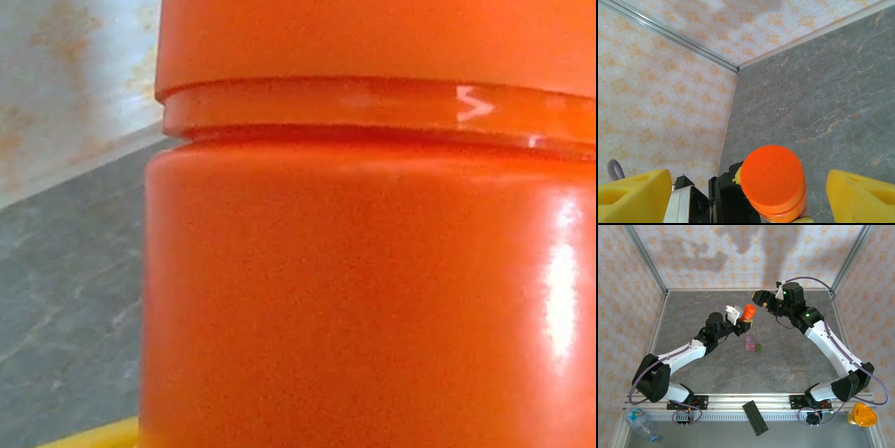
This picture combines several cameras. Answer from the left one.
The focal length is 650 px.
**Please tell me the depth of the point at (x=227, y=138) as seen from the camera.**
approx. 5.7 centimetres

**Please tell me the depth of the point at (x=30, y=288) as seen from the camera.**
approx. 44.2 centimetres

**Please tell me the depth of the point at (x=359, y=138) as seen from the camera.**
approx. 5.0 centimetres

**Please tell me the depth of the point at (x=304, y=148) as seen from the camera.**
approx. 5.1 centimetres

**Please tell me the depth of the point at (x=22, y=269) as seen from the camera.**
approx. 45.6 centimetres

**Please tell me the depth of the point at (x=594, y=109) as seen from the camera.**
approx. 5.2 centimetres

